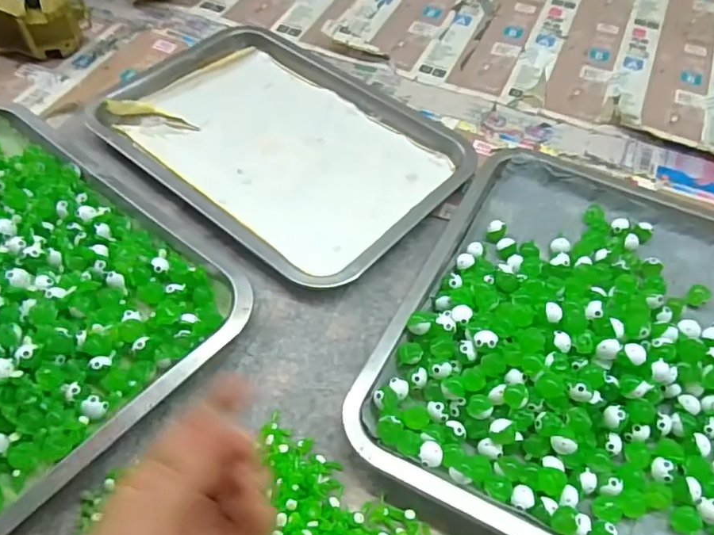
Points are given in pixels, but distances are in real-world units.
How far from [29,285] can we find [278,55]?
34.0 cm

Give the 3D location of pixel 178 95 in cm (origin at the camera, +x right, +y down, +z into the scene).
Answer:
(-17.2, -16.4, 54.7)

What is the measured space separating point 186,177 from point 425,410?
0.282 metres

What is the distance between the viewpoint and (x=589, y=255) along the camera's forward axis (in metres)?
0.422

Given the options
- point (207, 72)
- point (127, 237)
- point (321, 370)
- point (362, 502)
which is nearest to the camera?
point (362, 502)

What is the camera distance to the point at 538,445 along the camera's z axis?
0.328 m

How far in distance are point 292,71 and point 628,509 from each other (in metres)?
0.480

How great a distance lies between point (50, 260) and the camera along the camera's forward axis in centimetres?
40.5

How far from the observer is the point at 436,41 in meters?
0.613

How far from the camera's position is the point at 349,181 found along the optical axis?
490 millimetres

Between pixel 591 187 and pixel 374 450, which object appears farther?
pixel 591 187

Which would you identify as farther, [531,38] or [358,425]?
[531,38]

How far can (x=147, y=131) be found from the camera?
511mm

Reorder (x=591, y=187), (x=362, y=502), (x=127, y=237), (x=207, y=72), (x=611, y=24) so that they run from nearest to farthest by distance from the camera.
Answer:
(x=362, y=502) < (x=127, y=237) < (x=591, y=187) < (x=207, y=72) < (x=611, y=24)

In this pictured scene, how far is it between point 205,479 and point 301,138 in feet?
1.200

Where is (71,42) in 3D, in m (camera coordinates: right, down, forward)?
(-0.290, -0.227, 0.584)

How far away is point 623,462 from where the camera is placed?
12.98 inches

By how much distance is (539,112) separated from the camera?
54.6 cm

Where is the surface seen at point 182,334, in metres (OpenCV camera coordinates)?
(-0.116, 0.045, 0.369)

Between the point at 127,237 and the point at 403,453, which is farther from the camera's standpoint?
the point at 127,237

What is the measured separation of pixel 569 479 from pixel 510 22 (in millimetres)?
515

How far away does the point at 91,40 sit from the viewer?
0.600 meters

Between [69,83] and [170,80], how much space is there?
3.90 inches
